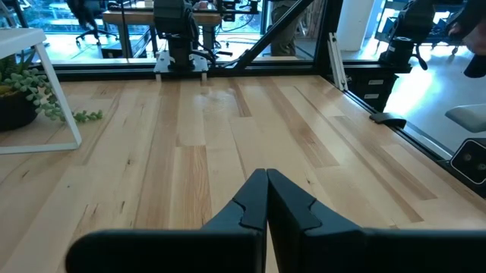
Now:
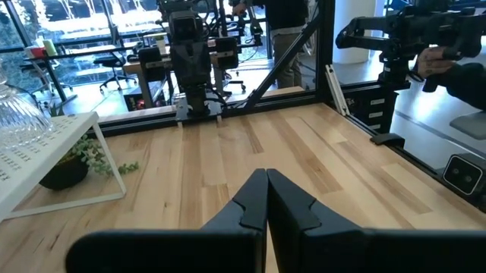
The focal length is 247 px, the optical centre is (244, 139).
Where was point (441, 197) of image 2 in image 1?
[447, 184]
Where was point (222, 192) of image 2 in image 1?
[199, 155]
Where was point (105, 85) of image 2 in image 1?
[82, 37]
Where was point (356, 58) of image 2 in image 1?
[349, 46]
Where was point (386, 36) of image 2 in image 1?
[395, 15]
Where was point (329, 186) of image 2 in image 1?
[323, 160]
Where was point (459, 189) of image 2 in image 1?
[467, 178]
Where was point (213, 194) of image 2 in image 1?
[188, 155]
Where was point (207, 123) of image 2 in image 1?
[190, 80]
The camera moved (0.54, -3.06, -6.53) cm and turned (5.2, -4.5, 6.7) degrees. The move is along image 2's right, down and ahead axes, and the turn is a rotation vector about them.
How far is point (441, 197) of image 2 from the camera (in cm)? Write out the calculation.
In image 1: (447, 184)
Lens distortion: small
With the camera's turn undone = (447, 184) rotated by (-5.2, 4.5, -6.7) degrees = (492, 184)
Parallax in x = 492 - 441 = 51 px
Pixels from centre = 492 - 244 = 248 px
Depth = (focal length * move right - pixels from centre * move ahead) / parallax = (247 * 0.54 - 248 * (-6.53)) / 51 = (133.38 - (-1619.44)) / 51 = 1752.82 / 51 = 34.4 cm
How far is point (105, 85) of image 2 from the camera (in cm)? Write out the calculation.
In image 1: (82, 37)
Lens distortion: small
With the camera's turn undone = (82, 37) rotated by (-5.2, 4.5, -6.7) degrees = (104, 83)
Parallax in y = 83 - 85 = -2 px, too small to triangulate
Depth by eye ~ 372.6 cm
